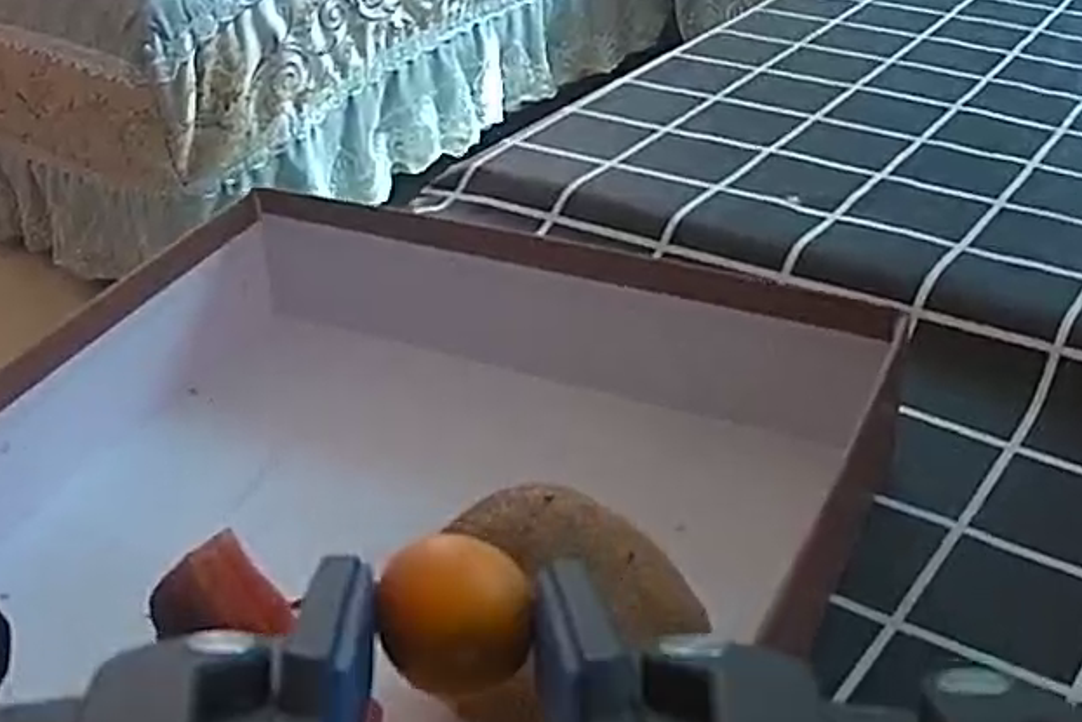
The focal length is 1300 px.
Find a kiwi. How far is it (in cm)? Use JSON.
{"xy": [654, 581], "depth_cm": 24.8}
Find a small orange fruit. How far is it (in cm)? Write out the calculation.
Location: (451, 597)
Edges: (454, 533), (454, 696)
Size in the image = 696 - 533 = 163 px
Actual size ~ 1.6 cm
Depth = focal length * actual size / size in the image = 1300 * 1.6 / 163 = 12.8 cm
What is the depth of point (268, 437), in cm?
36.8
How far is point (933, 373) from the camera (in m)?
0.365
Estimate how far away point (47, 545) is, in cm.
33.2
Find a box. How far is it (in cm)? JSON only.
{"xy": [315, 378], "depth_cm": 39.1}
